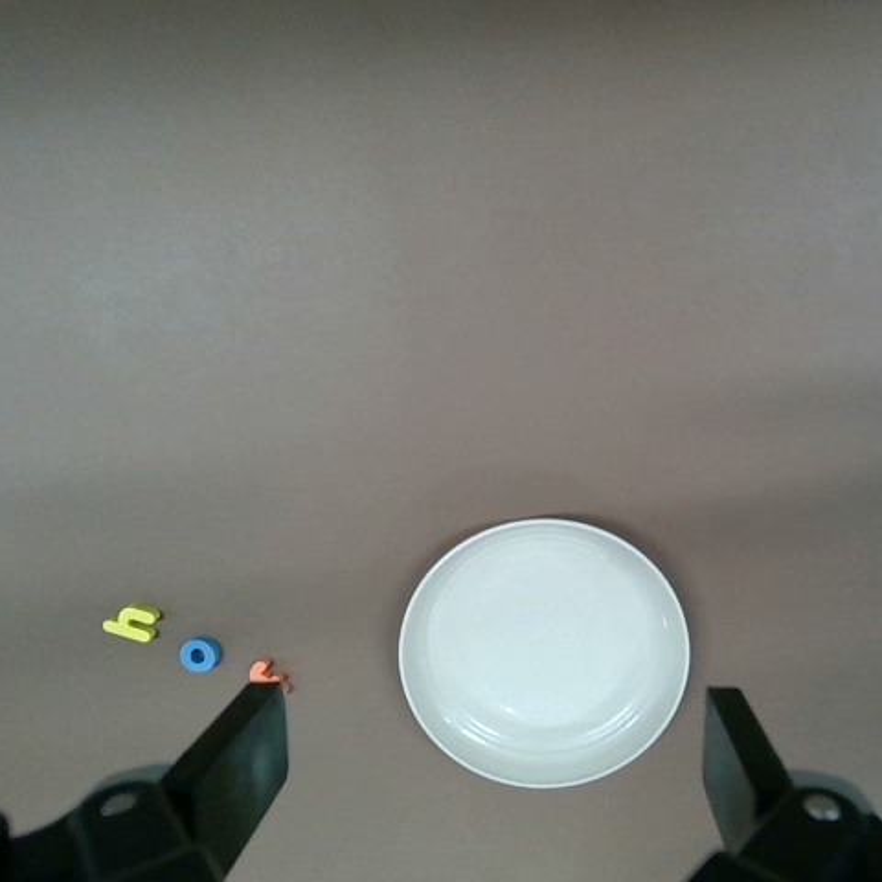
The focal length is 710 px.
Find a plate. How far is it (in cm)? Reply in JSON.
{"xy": [546, 651], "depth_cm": 50.6}
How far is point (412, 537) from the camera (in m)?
0.49
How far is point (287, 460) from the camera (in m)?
0.48
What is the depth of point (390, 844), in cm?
53.7
